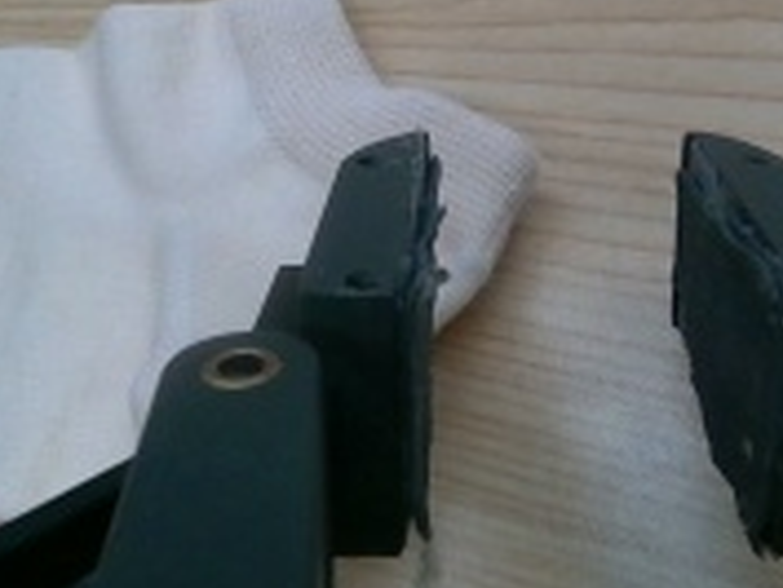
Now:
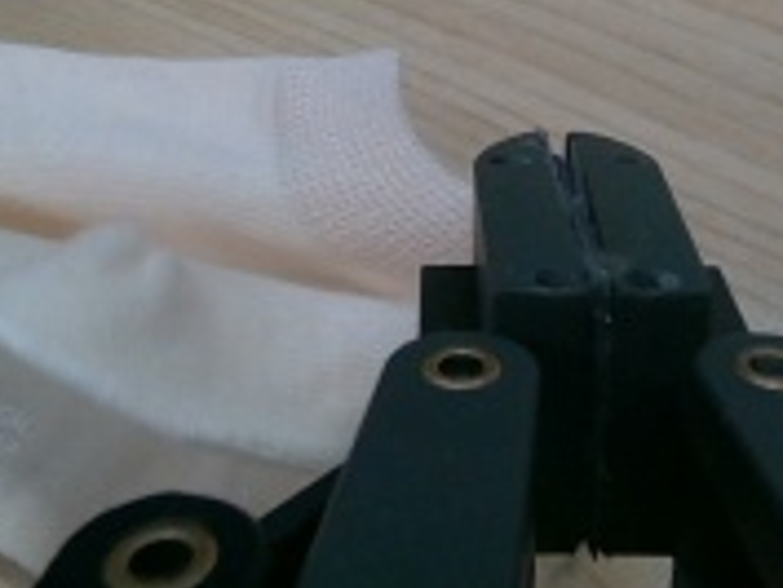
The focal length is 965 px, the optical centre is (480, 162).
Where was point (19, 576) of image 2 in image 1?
out of view
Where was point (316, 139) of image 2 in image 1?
moved
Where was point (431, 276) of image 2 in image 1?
on the gripper
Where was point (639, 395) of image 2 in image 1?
on the gripper
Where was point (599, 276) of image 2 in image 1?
on the gripper
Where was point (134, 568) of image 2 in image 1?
on the gripper
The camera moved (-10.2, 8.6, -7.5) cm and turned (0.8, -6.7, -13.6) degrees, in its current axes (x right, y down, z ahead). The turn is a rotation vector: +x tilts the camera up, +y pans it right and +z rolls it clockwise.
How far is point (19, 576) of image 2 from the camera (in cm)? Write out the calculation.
Same point in image 1: out of view, so can't triangulate
Estimated depth ≈ 14.7 cm
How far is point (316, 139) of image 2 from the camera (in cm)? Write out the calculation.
Same point in image 1: it moved, so can't triangulate
Estimated depth ≈ 17.2 cm
